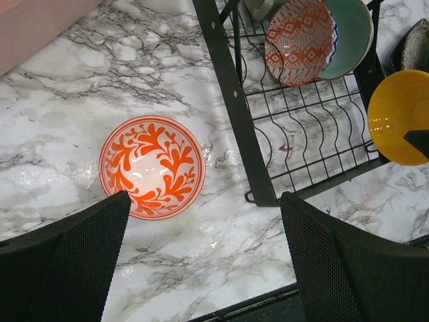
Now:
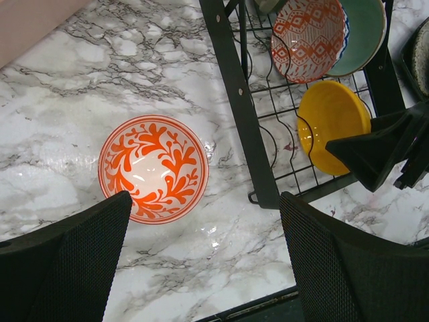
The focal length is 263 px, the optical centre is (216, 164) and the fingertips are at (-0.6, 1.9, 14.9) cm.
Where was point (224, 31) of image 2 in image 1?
[219, 37]
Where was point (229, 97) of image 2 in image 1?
[225, 100]
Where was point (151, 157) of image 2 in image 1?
[150, 156]
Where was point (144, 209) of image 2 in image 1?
[143, 206]
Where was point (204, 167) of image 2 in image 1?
[201, 165]
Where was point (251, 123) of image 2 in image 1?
[246, 123]
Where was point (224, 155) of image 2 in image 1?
[221, 156]
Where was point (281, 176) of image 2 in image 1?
[276, 176]
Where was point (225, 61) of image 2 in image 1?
[220, 65]
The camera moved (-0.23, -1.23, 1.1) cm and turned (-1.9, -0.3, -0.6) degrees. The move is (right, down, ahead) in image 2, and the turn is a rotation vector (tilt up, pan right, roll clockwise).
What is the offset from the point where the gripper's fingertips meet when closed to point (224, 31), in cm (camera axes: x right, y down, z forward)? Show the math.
Same point in image 1: (219, 37)
Lens distortion: small
With the camera's turn undone = (219, 37) rotated by (1.9, 0.3, 0.6) degrees = (222, 26)
Parallax in y = 26 - 31 = -5 px, too small to triangulate
Estimated depth: about 31.3 cm
Right of the camera: about 1.0 cm
Down from the camera: about -16.0 cm
Offset = (right, down, depth) - fingertips = (1.0, -16.0, 31.3) - (-0.6, 1.9, 14.9) = (1.6, -17.9, 16.4) cm
Would the fingertips close on that exact spot? no
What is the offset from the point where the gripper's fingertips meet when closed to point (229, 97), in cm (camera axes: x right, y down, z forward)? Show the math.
Same point in image 1: (225, 100)
Lens distortion: small
With the camera's turn undone = (225, 100) rotated by (1.9, 0.3, 0.6) degrees = (227, 91)
Parallax in y = 91 - 97 = -6 px, too small to triangulate
Estimated depth: about 34.9 cm
Right of the camera = (x - centre x) * depth / focal length = (229 - 216) * 34.9 / 263 = 1.7 cm
Down from the camera = (y - centre y) * depth / focal length = (97 - 164) * 34.9 / 263 = -8.9 cm
Offset = (right, down, depth) - fingertips = (1.7, -8.9, 34.9) - (-0.6, 1.9, 14.9) = (2.3, -10.8, 20.0) cm
Would the fingertips close on that exact spot? no
